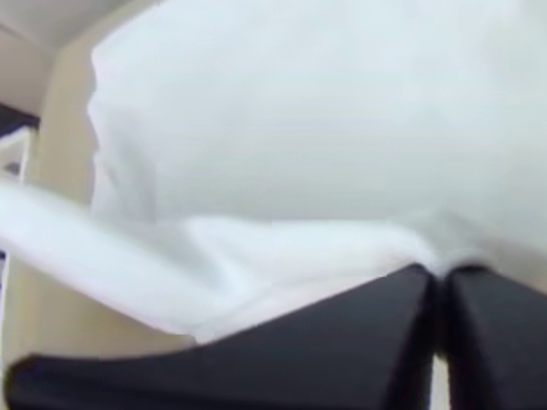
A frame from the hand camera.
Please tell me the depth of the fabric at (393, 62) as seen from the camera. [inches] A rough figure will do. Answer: Roughly 14 inches.
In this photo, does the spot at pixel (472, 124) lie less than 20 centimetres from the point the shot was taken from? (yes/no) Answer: No
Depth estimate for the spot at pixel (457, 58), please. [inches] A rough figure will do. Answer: Depth: 13 inches.
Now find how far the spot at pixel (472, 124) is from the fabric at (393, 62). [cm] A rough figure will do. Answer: Looks like 8 centimetres.
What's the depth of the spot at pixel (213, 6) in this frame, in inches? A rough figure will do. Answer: About 22 inches.
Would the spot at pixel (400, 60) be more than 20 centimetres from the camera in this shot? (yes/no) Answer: Yes
